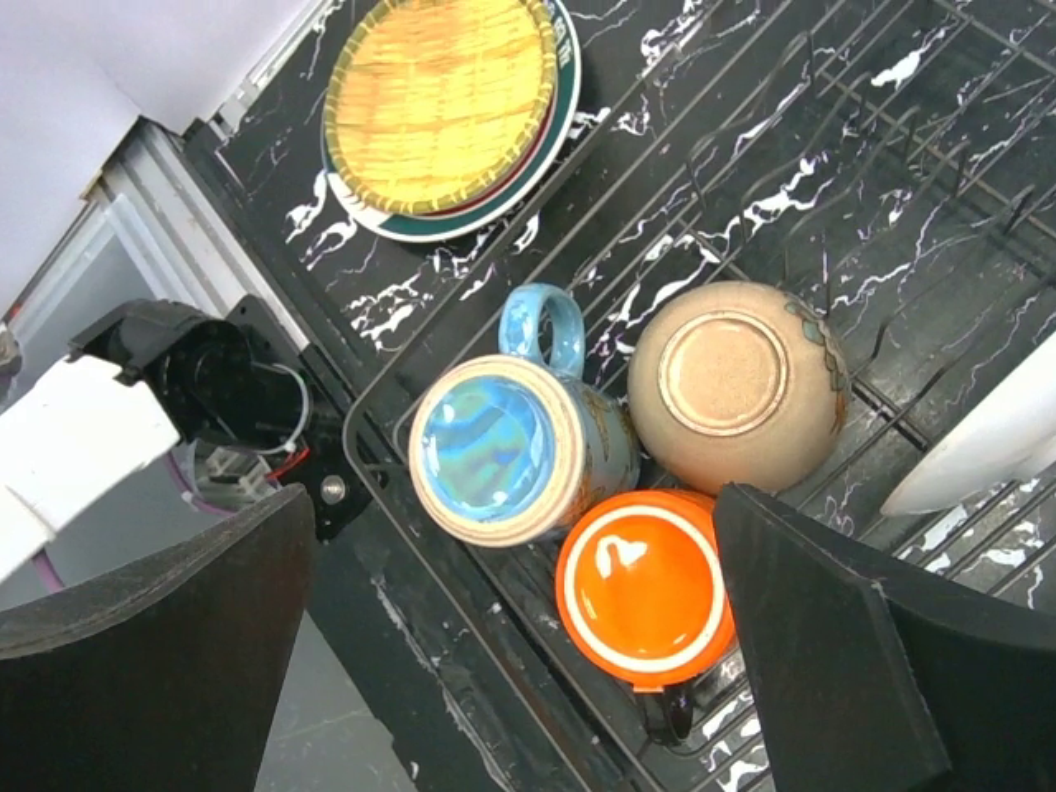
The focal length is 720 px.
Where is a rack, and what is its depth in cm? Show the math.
Pixel: (959, 149)
Edge pixels: (656, 60), (1035, 597)
Size in pixels = sqrt((1035 - 656)^2 + (597 - 60)^2) = 657 px
Real size ≈ 36.8 cm
Depth = focal length * real size / size in pixels = 720 * 36.8 / 657 = 40.3 cm
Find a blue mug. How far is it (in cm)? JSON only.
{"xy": [522, 441], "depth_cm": 30.5}
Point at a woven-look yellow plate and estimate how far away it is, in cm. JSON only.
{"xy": [444, 75], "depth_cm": 49.8}
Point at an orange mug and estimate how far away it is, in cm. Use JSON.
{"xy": [639, 581], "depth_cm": 30.6}
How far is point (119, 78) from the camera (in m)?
0.596
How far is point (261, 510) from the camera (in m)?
0.123
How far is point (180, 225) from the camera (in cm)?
60.9
